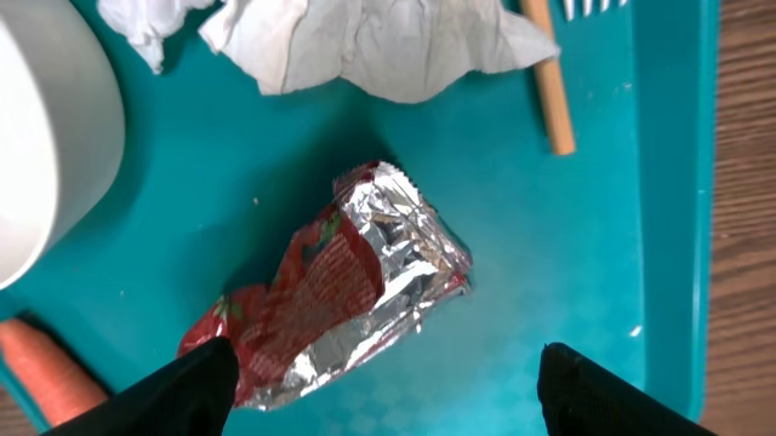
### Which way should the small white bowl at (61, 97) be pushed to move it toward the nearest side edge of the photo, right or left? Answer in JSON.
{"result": "left"}

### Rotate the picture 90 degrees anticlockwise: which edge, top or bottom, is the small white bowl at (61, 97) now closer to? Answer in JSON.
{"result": "bottom"}

